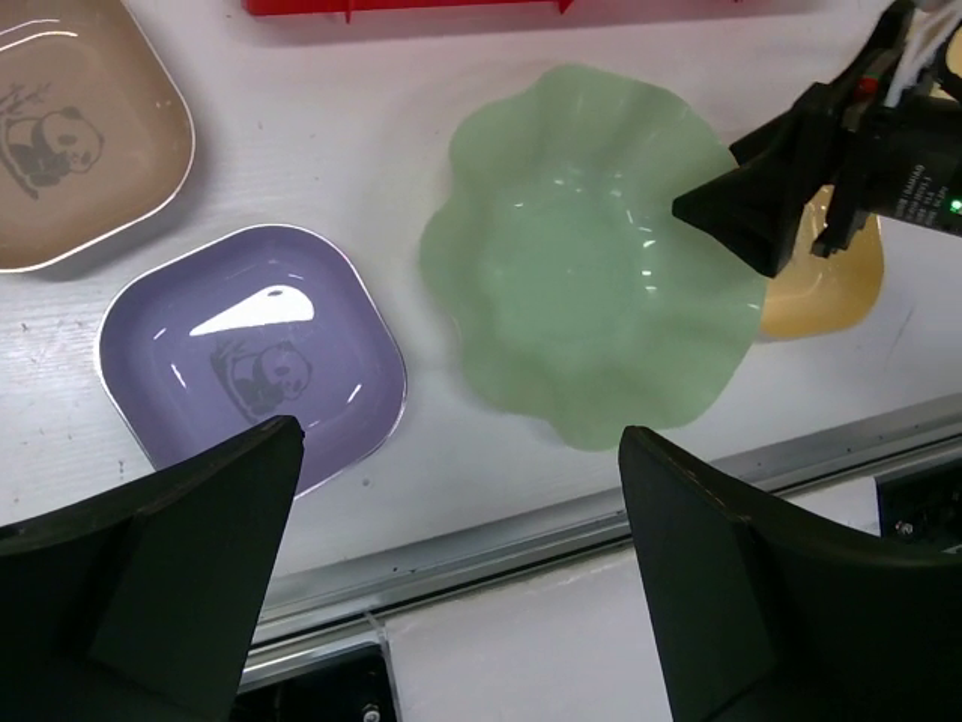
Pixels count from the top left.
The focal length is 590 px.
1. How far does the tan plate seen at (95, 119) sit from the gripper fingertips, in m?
I'd put it at 0.311 m.
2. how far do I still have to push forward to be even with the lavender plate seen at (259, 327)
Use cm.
About 15.7 cm, forward only.
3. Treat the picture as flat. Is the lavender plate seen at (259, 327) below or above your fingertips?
The lavender plate seen at (259, 327) appears above the fingertips in the picture.
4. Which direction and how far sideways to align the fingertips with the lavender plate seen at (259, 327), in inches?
Probably 5.0 in to the left.
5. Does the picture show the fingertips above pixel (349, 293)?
No.
